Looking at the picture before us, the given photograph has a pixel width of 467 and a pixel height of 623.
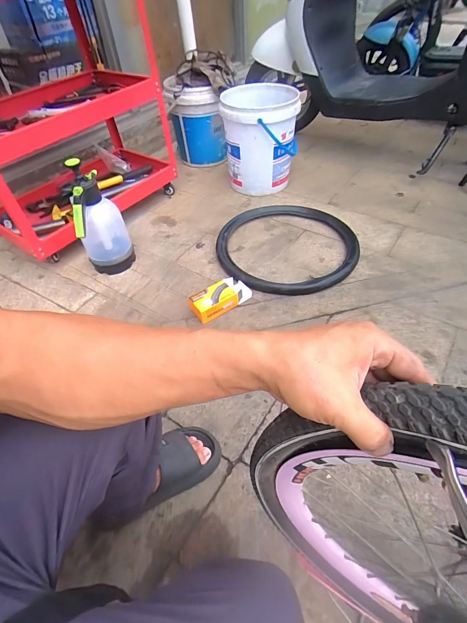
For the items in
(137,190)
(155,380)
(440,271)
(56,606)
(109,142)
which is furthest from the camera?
(109,142)

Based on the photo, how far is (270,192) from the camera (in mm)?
1349

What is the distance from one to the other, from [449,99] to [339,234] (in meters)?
0.655

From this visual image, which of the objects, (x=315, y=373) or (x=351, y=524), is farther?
(x=351, y=524)

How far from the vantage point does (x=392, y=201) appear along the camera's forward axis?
126.6 cm

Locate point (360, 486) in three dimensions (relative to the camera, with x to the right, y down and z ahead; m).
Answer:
(0.239, 0.330, 0.625)

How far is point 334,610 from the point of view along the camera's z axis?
0.512 m

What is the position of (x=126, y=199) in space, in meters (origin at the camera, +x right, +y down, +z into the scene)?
(-0.410, -0.429, 1.266)

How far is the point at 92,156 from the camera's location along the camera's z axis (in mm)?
1312

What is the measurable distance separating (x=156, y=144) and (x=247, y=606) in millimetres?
1801

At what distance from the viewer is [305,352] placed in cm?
22.4

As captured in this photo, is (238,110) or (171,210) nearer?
(238,110)

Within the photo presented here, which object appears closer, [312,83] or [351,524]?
[351,524]

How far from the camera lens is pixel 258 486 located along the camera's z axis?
39.6cm

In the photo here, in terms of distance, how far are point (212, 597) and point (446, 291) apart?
3.139 ft

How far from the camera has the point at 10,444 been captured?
31.1 cm

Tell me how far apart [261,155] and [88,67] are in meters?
0.684

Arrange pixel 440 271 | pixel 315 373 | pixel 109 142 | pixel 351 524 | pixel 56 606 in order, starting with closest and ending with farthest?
pixel 315 373 < pixel 56 606 < pixel 351 524 < pixel 440 271 < pixel 109 142

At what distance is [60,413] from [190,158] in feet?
4.883

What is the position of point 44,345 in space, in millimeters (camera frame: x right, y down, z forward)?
(-139, 25, 244)

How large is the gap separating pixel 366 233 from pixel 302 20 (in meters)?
0.839

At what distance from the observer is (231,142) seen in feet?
4.107

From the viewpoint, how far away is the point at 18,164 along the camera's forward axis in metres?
1.160
